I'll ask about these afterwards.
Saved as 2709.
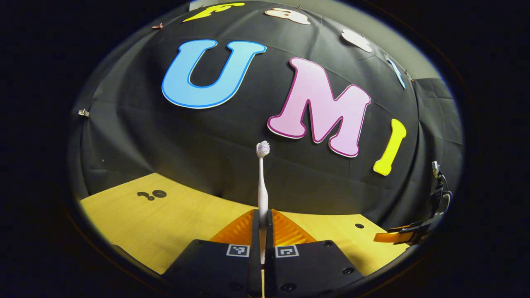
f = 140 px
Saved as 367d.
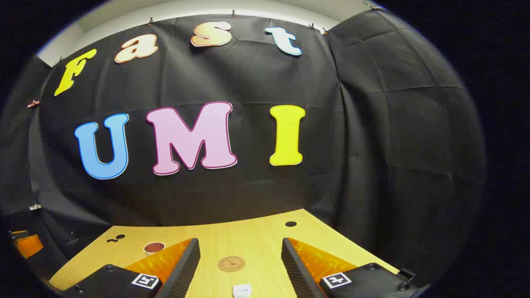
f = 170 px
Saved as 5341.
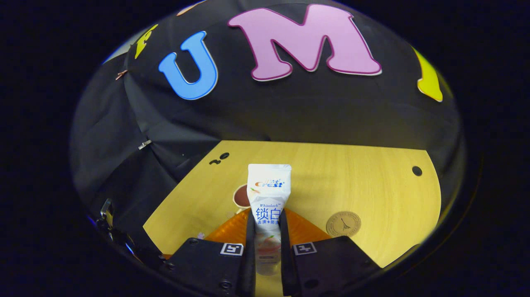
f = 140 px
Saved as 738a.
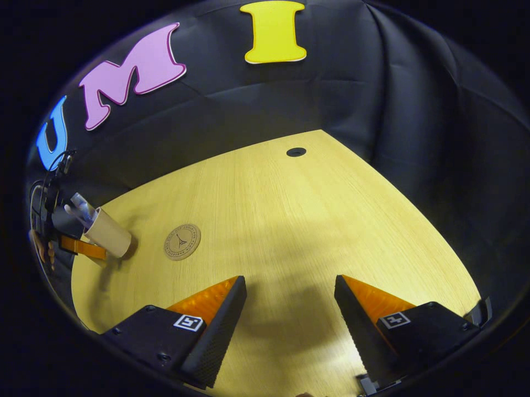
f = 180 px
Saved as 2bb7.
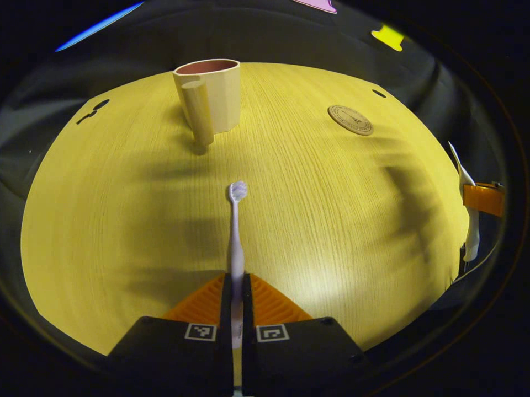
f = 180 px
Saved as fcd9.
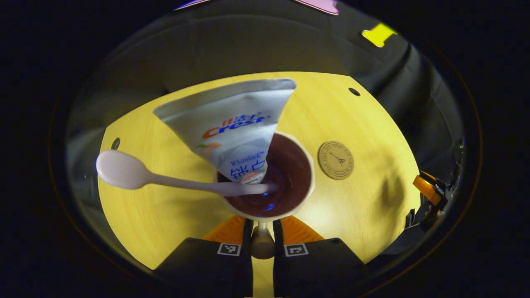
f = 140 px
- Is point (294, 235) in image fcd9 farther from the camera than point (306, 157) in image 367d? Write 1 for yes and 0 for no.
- 0
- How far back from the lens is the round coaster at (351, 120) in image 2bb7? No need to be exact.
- 262 millimeters
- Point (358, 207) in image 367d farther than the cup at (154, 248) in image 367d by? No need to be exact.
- 357 millimeters
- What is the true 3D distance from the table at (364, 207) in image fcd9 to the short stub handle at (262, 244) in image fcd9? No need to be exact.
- 256 millimeters
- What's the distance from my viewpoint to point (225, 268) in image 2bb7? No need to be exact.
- 137 millimeters
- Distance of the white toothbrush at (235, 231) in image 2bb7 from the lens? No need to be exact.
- 144 millimeters
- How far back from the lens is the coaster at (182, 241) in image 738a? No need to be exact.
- 317 millimeters
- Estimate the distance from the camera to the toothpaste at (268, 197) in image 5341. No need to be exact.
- 124 millimeters
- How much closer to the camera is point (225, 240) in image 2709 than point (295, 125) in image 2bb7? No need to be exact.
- 157 millimeters
